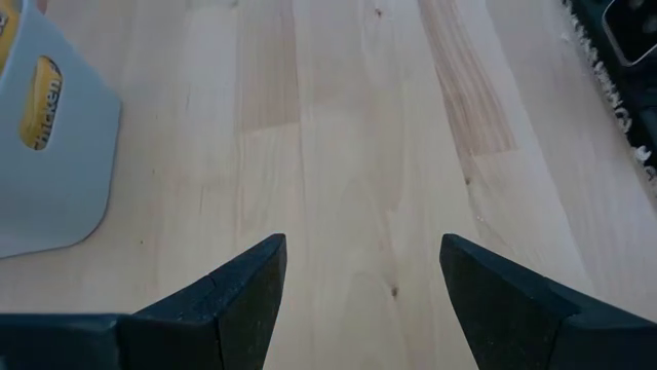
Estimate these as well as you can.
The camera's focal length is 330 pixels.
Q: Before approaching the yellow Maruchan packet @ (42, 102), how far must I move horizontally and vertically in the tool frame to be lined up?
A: Shift 0.167 m to the left and 0.039 m up.
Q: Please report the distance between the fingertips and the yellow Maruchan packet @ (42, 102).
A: 0.192 m away.
